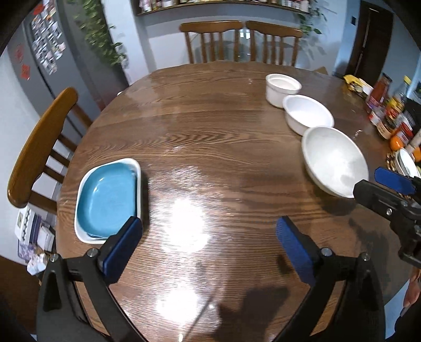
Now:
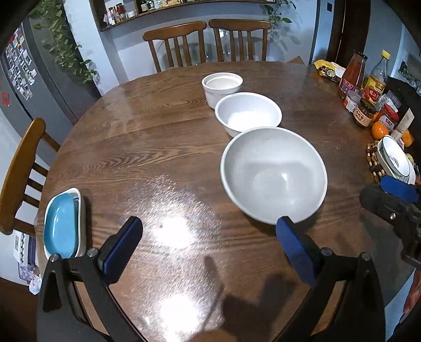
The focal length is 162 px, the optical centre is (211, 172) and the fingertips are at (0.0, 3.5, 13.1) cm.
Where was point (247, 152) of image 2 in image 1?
[310, 145]
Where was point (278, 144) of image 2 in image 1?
[333, 142]
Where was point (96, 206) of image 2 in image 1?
[155, 180]
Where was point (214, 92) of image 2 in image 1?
[278, 90]
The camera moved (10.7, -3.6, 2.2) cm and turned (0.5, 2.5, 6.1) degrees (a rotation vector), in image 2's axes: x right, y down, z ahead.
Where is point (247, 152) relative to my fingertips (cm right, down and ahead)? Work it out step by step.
Same point in image 1: (310, 145)
Lens distortion: too large to triangulate
Depth ≈ 22.5 cm
Right of the camera = (x − centre x) × depth / focal length = (247 − 211) × 22.5 / 162 = 5.0 cm
Down from the camera = (y − centre y) × depth / focal length = (152 − 172) × 22.5 / 162 = -2.8 cm
From the fingertips = (right, down, depth) − fingertips = (5.0, -2.8, 22.5) − (0.0, 3.5, 13.1) = (5.0, -6.3, 9.4) cm
Is that point where the fingertips would close? no
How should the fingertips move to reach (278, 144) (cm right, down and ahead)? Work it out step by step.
Same point in image 1: (333, 142)
Lens distortion: too large to triangulate
Depth ≈ 22.5 cm
Right of the camera ≈ 10.1 cm
Down from the camera ≈ -4.1 cm
From the fingertips = (right, down, depth) − fingertips = (10.1, -4.1, 22.5) − (0.0, 3.5, 13.1) = (10.1, -7.6, 9.4) cm
Is that point where the fingertips would close? no
